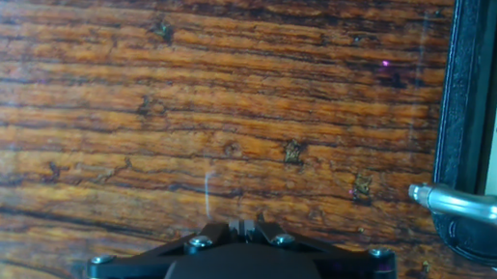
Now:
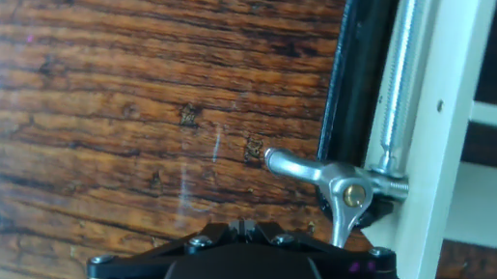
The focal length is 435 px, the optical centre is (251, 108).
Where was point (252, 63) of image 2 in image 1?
[357, 96]
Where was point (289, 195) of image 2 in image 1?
[402, 234]
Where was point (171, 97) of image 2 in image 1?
[274, 133]
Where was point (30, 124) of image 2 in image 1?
[126, 167]
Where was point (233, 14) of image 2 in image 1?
[335, 48]
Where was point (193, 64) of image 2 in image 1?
[296, 99]
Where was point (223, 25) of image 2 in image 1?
[325, 59]
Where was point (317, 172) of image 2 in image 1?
[495, 209]
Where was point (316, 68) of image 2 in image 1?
[423, 98]
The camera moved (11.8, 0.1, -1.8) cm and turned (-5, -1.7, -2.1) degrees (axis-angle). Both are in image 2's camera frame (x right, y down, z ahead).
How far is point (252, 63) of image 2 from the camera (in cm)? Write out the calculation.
In image 1: (357, 96)
Lens distortion: small
With the camera's turn undone = (357, 96) rotated by (5, 1.7, 2.1) degrees = (373, 62)
Disparity in x = 373 - 252 = 121 px
Pixels from centre = 373 - 251 = 122 px
Depth = (focal length * move right - pixels from centre * move ahead) / disparity = (435 * 11.8 - 122 * (-1.8)) / 121 = (5133 - (-219.6)) / 121 = 5352.6 / 121 = 44.2 cm
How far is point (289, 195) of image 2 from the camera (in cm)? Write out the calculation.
In image 1: (402, 234)
Lens distortion: small
With the camera's turn undone = (402, 234) rotated by (5, 1.7, 2.1) degrees = (409, 200)
Disparity in x = 409 - 289 = 120 px
Pixels from centre = 409 - 251 = 158 px
Depth = (focal length * move right - pixels from centre * move ahead) / disparity = (435 * 11.8 - 158 * (-1.8)) / 120 = (5133 - (-284.4)) / 120 = 5417.4 / 120 = 45.1 cm
